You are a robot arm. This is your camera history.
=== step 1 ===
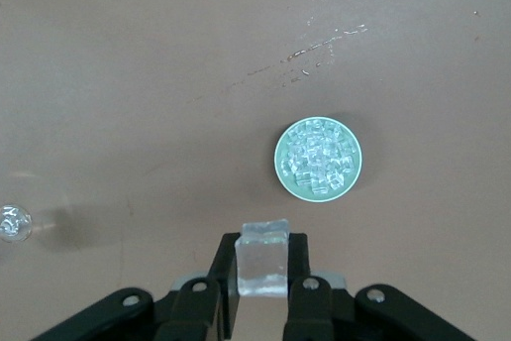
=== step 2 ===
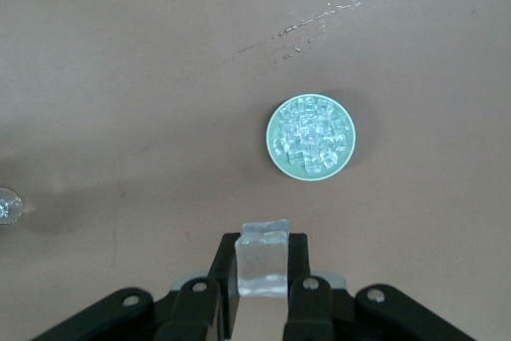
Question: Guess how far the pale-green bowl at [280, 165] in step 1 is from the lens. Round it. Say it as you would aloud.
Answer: sixty centimetres

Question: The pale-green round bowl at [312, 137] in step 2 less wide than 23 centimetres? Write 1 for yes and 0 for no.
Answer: 1

